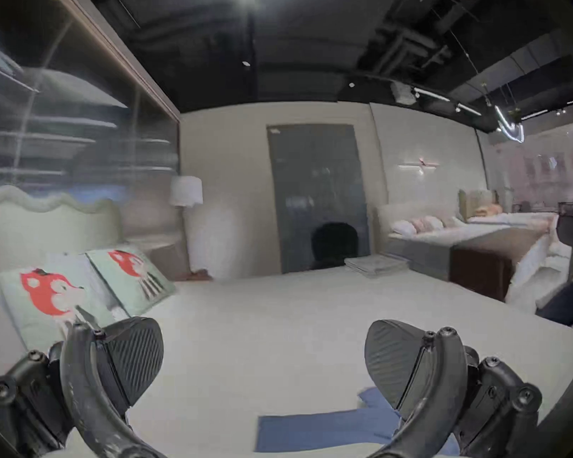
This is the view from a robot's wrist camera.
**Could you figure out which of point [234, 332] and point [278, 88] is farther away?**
point [278, 88]

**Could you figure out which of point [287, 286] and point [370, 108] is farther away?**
point [370, 108]

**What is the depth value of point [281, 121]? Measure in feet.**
about 9.4 feet

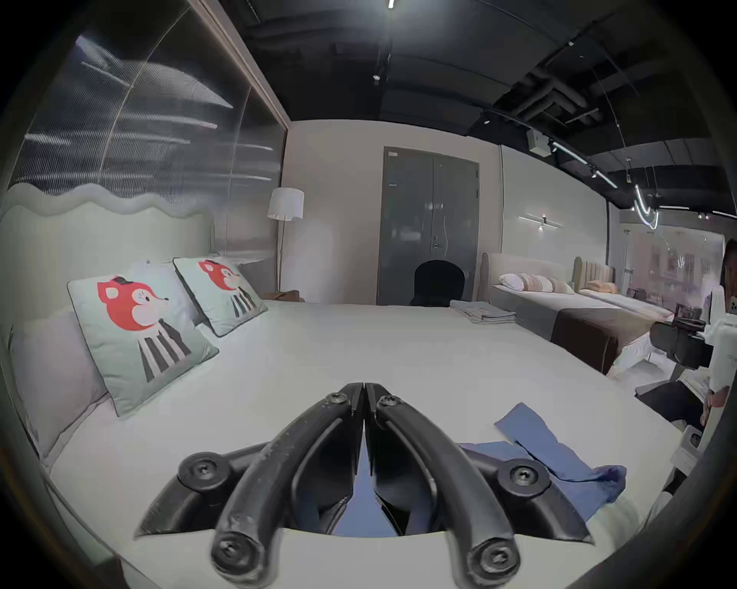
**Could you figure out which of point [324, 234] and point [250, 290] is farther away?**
point [324, 234]

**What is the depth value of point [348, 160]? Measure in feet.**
about 8.4 feet

